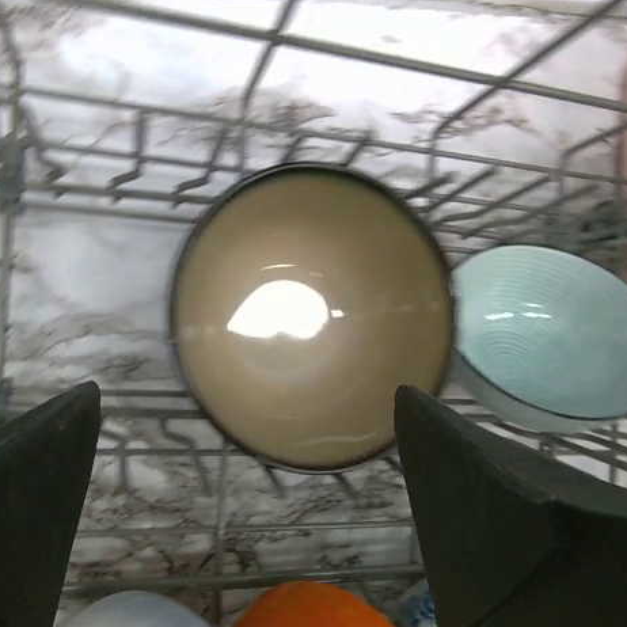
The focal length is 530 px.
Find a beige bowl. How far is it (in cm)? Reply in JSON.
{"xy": [312, 299], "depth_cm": 24.6}
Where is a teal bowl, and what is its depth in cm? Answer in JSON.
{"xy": [562, 350], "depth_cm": 29.8}
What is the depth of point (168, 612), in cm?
20.8
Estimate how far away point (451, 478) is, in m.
0.10
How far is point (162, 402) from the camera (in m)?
0.30
